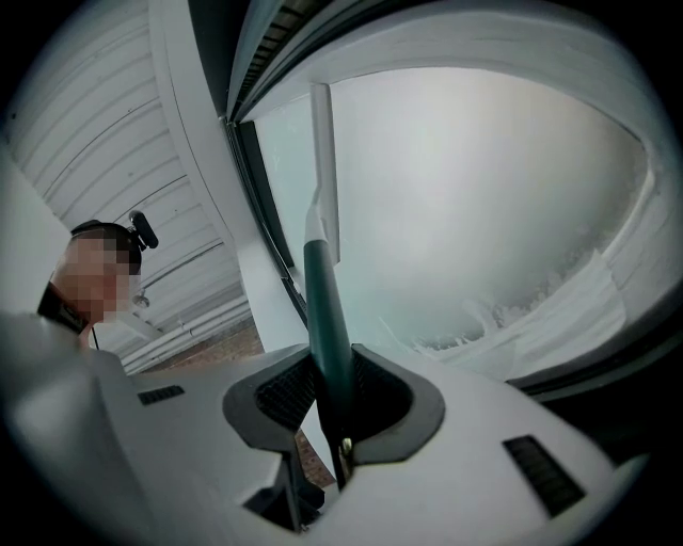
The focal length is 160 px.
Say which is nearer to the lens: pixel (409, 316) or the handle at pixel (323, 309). the handle at pixel (323, 309)
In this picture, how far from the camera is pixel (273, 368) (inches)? ~2.6 inches
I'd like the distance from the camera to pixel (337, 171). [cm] ~18.7 centimeters
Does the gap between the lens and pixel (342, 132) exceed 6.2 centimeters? yes
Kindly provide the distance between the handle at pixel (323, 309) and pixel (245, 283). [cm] ~109.7 centimeters
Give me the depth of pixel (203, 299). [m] ~1.775 meters
